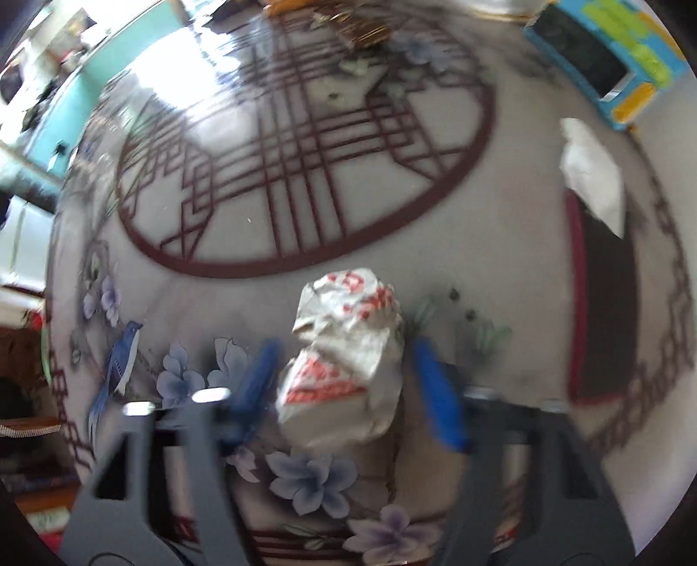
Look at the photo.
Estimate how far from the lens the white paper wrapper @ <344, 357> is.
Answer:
9.6 cm
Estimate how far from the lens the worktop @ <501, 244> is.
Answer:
15.2 cm
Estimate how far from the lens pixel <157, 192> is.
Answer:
19.5 cm
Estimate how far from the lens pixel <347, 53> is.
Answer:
20.8 cm
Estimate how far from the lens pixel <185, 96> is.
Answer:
22.7 cm
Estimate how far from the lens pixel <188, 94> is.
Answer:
22.7 cm
